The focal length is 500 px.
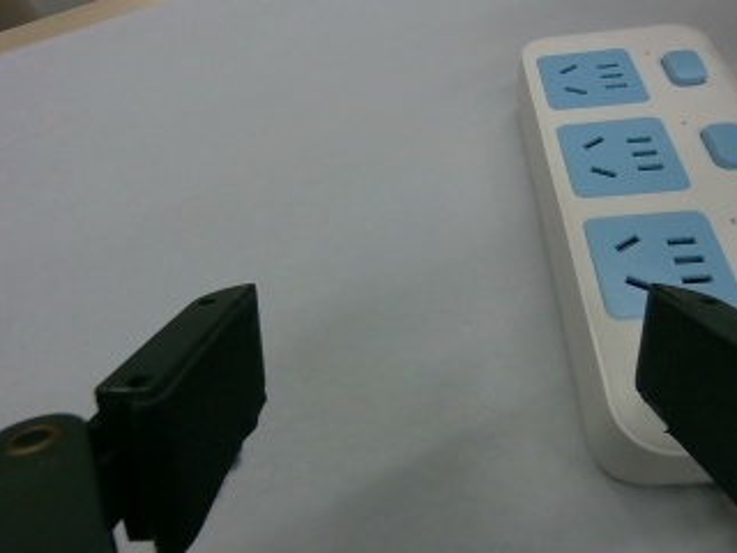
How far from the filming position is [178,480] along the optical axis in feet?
0.22

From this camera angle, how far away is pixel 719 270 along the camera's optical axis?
0.12 metres

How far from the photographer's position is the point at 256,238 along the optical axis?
0.650ft

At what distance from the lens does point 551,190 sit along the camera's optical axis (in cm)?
15.1

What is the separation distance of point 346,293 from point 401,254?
0.03m

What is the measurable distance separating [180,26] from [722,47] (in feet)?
0.98

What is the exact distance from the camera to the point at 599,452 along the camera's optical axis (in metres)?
0.12

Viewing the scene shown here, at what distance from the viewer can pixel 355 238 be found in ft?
0.62

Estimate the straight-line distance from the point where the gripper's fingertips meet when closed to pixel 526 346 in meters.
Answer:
0.05

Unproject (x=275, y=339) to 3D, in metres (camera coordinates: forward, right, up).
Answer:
(0.169, -0.031, -0.021)

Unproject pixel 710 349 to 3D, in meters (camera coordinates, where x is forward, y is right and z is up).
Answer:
(0.072, 0.052, -0.011)

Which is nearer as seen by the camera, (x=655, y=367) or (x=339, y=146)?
(x=655, y=367)

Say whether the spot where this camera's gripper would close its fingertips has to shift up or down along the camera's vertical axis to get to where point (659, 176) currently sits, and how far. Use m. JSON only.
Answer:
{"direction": "up", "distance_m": 0.037}

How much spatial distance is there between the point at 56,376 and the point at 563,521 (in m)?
0.17

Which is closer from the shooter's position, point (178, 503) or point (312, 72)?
point (178, 503)

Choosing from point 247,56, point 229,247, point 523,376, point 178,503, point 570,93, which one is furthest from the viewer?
point 247,56

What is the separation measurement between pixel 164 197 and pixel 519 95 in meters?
0.15

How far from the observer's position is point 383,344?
16.0 centimetres

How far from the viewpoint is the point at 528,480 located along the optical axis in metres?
0.13

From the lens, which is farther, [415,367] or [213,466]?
[415,367]

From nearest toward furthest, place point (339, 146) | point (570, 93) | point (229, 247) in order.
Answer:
point (570, 93) < point (229, 247) < point (339, 146)

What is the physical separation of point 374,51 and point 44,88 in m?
0.19

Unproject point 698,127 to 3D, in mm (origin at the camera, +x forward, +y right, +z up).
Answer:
(150, 105, 47)

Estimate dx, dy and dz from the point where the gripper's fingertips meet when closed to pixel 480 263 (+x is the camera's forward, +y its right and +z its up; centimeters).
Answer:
(5.9, 1.9, 1.2)

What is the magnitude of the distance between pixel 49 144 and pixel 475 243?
221mm

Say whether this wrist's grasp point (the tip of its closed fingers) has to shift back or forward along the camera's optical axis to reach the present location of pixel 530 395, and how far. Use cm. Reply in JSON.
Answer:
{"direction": "forward", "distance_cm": 2.9}

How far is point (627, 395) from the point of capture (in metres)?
0.11
